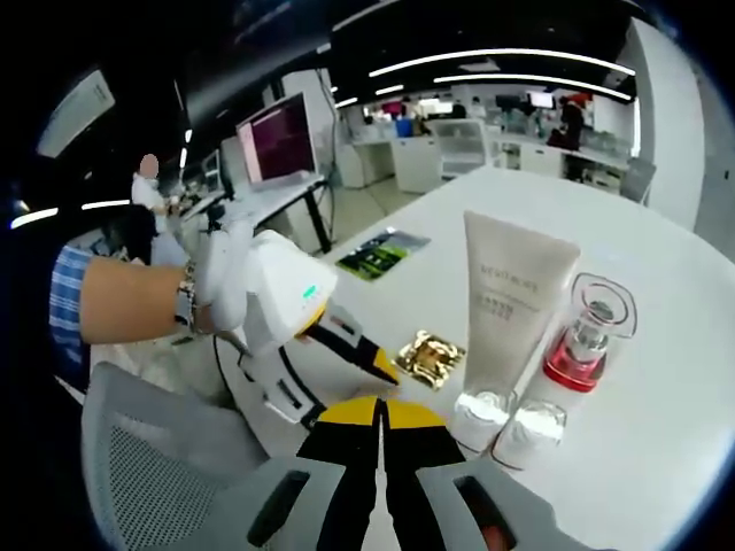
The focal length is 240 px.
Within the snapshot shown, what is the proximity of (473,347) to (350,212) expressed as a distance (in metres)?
2.835

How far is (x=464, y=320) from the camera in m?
0.300

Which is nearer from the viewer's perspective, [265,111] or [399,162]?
[265,111]

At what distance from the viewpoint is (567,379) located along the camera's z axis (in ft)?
0.302

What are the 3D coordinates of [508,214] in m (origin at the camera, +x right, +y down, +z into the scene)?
(0.306, -0.179, 0.519)

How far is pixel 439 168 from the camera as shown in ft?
6.255

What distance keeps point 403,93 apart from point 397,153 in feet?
8.874

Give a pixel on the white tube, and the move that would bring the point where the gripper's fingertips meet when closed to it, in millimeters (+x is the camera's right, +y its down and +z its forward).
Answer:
[511,287], offset (53, -55, -17)

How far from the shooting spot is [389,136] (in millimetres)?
2656

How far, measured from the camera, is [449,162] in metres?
1.815

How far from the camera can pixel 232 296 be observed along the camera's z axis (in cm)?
9.6

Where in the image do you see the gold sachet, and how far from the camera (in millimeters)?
(431, 356), 268 millimeters

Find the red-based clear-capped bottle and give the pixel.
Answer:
[586, 333]

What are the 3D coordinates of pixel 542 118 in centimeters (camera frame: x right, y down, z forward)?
(201.2, -212.3, 200.0)

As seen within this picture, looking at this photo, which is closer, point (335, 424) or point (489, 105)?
point (335, 424)

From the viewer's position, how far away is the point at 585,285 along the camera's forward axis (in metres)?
0.294

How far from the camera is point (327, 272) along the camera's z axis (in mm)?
136

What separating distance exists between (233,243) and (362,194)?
348.6cm

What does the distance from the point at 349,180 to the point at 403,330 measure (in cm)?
366.0

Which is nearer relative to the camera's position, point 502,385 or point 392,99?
point 502,385
